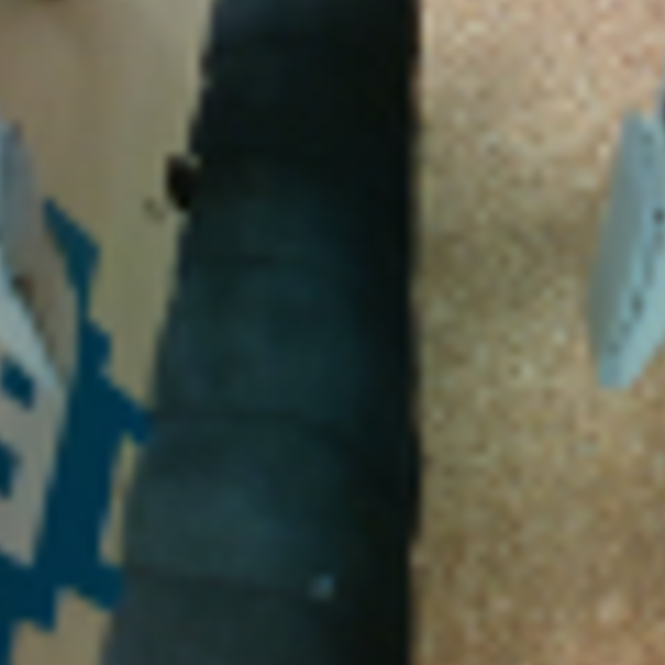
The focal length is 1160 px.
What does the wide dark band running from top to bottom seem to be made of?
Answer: It could be dark fabric or rubber, but the blur makes it hard to be sure.
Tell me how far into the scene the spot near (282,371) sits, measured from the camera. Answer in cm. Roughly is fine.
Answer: It's 12 centimeters away.
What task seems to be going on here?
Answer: The photo is too blurry and close-up to tell what task is being done.
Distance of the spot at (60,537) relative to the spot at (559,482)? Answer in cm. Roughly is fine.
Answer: It comes to 13 centimeters.
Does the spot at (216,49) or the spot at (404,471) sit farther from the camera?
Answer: The spot at (216,49) sits farther back.
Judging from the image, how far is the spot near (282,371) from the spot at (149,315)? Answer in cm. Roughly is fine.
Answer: I'd say 12 centimeters.
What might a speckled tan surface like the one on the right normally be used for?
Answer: Probably as a floor or countertop
